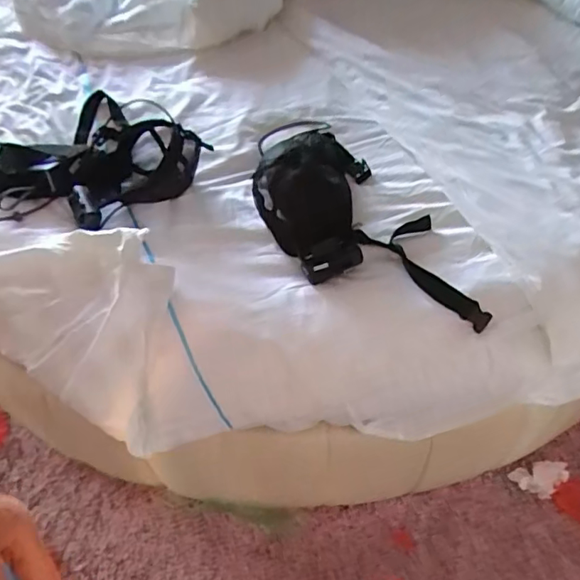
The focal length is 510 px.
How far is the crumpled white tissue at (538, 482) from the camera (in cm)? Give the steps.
Opposite edges: (511, 480), (566, 463)
Real size ≈ 13.2 cm
Apparent size = sqrt((566 - 511)^2 + (480 - 463)^2) = 58 px
Distance = focal length * real size / apparent size = 510 * 13.2 / 58 = 116.1 cm
